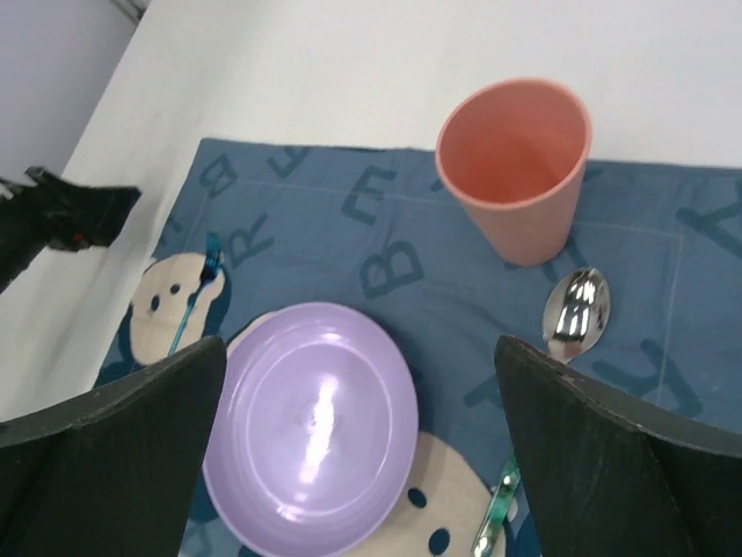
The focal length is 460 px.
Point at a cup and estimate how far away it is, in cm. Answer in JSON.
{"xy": [516, 163], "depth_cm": 33.2}
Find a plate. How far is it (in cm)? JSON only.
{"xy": [311, 431], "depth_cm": 38.3}
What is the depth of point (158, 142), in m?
0.628
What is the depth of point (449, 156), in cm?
28.8
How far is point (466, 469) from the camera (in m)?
0.326
